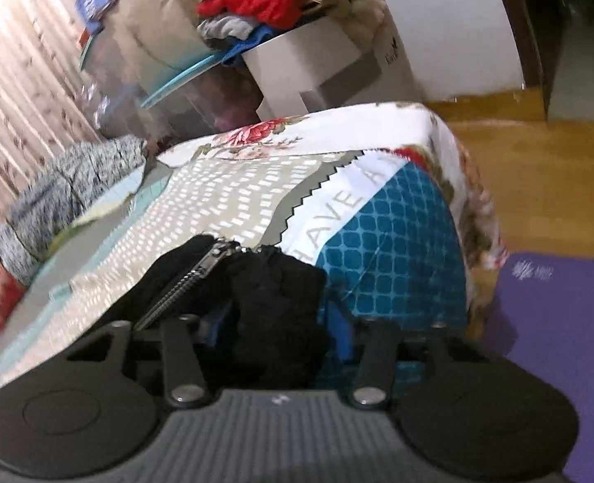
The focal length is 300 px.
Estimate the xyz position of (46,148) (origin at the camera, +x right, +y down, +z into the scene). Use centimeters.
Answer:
(-114.1, -42.1, 101.6)

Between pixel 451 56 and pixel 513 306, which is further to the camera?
pixel 451 56

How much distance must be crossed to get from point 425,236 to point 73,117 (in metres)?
1.523

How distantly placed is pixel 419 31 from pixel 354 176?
1357mm

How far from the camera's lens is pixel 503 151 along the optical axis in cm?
102.3

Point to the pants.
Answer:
(280, 297)

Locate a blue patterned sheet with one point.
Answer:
[401, 248]

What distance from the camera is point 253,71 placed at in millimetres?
534

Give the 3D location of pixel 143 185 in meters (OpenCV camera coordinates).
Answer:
(-0.335, -0.122, 0.608)

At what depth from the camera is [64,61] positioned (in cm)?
95.7

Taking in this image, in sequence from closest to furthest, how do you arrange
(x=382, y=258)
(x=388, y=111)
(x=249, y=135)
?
(x=382, y=258)
(x=388, y=111)
(x=249, y=135)

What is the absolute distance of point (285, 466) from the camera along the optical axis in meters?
0.039

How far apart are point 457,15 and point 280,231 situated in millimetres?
1410

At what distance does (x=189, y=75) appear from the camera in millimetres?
587

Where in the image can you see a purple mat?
(557, 358)

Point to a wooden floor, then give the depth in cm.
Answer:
[533,182], 85.4 cm

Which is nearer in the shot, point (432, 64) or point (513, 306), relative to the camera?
point (513, 306)

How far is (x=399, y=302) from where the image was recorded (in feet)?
0.649

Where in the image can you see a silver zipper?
[186, 284]

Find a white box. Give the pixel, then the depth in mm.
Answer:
[326, 65], 501 mm

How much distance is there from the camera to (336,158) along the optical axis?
10.72 inches

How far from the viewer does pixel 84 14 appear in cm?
49.7

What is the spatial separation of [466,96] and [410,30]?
415 millimetres
